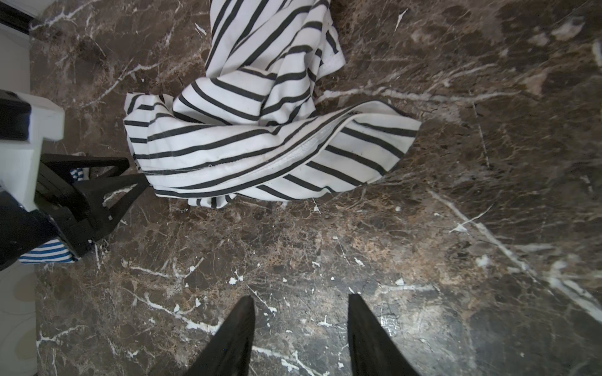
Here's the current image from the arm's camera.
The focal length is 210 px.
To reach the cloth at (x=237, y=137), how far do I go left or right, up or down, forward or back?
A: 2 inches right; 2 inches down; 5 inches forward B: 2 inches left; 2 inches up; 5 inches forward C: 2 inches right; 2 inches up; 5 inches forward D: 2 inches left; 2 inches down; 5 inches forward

B: 2 inches left; 2 inches up; 5 inches forward

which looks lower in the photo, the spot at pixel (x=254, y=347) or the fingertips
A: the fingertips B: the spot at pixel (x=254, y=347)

B: the spot at pixel (x=254, y=347)

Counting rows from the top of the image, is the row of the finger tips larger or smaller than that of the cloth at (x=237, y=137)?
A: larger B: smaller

A: larger

